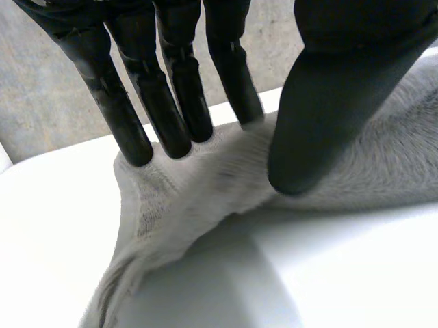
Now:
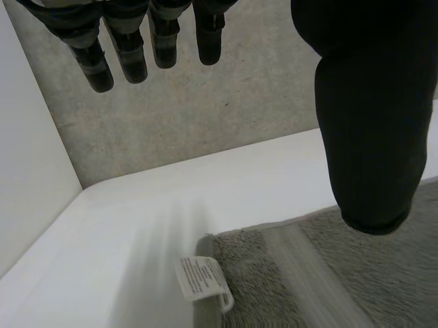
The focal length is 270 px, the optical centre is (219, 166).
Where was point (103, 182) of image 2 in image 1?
[35, 156]
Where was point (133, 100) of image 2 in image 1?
[58, 77]
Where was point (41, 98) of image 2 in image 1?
out of view
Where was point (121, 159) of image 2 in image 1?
[51, 134]
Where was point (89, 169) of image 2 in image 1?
[19, 146]
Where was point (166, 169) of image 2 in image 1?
[96, 141]
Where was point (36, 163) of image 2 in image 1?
out of view
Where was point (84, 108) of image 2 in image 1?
[7, 85]
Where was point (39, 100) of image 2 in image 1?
out of view
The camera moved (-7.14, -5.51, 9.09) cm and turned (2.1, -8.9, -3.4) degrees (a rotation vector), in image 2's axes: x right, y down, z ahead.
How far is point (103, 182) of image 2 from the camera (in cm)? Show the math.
Match in image 1: (35, 156)
Lens distortion: small
Corrected for the turn = (35, 156) rotated by (-2.1, 8.9, 3.4) degrees = (92, 158)
Disparity in y = 158 - 182 = -24 px
Pixels from centre = 158 - 166 = -8 px
Depth = (focal length * move down - pixels from centre * move ahead) / disparity = (270 * (-5.51) - (-8) * 9.09) / (-24) = (-1487.7 - (-72.72)) / (-24) = -1414.98 / (-24) = 59.0 cm
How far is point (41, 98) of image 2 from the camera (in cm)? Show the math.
Match in image 1: out of view, so can't triangulate
Estimated depth ~ 52.0 cm
